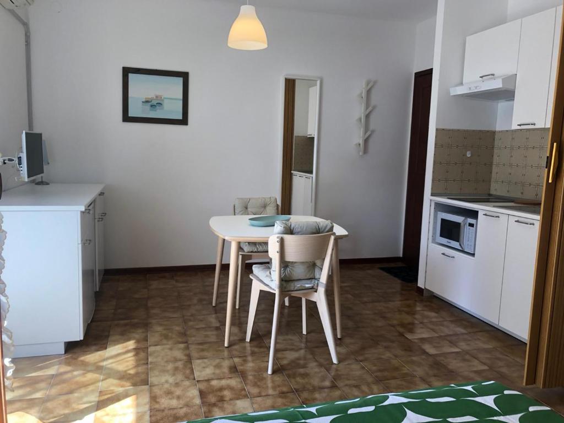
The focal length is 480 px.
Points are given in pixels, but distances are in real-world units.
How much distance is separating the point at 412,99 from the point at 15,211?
13.3 ft

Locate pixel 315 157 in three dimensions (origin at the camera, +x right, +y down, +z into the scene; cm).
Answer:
(35, -56, 494)

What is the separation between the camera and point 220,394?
8.05ft

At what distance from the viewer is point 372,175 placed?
17.1 feet

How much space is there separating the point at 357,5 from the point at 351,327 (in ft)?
9.76

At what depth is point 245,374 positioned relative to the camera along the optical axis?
8.79ft

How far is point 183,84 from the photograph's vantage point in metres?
4.48

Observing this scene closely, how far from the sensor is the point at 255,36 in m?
2.98

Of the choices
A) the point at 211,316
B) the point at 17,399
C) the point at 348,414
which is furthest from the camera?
the point at 211,316

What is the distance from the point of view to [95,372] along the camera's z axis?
8.72 ft

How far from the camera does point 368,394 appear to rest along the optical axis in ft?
8.18

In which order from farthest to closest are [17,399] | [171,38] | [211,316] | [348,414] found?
[171,38] → [211,316] → [17,399] → [348,414]

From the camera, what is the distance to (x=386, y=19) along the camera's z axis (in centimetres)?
496

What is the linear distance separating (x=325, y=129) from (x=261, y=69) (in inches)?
35.3

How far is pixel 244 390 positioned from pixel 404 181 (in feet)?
11.4

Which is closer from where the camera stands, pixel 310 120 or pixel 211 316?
pixel 211 316

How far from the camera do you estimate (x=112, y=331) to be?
127 inches

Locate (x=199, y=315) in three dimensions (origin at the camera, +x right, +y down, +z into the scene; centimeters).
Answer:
(-62, 78, 358)

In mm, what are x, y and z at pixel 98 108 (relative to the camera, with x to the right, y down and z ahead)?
(-1660, -928, 4309)

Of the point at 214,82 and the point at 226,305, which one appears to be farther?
the point at 214,82

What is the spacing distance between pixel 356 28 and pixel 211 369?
3754 millimetres

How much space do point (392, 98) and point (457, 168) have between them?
1.33m

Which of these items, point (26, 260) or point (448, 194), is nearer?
point (26, 260)
